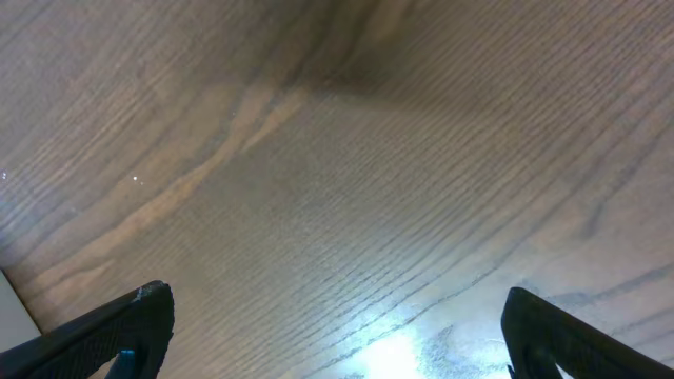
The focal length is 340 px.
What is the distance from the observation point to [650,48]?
0.651 feet

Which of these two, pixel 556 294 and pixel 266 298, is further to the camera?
pixel 266 298

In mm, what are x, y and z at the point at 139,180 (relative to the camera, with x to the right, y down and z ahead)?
(-151, -6, 264)

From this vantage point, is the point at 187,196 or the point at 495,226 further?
the point at 187,196

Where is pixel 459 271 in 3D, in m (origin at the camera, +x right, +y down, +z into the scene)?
(0.084, 0.055, 0.227)

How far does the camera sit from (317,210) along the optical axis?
241mm

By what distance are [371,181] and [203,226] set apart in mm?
130

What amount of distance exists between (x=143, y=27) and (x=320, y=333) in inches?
10.31

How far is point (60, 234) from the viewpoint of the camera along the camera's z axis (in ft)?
0.919

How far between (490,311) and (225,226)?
0.194m

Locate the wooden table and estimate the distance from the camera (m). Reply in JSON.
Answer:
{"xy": [348, 158], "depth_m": 0.234}

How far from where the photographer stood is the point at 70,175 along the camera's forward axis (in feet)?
0.901

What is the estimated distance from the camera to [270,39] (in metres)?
0.238

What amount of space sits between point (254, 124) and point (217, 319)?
151mm

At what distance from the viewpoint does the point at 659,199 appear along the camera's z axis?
203 millimetres

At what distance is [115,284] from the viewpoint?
275mm

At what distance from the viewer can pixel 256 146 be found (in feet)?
0.805

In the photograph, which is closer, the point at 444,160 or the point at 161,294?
the point at 161,294
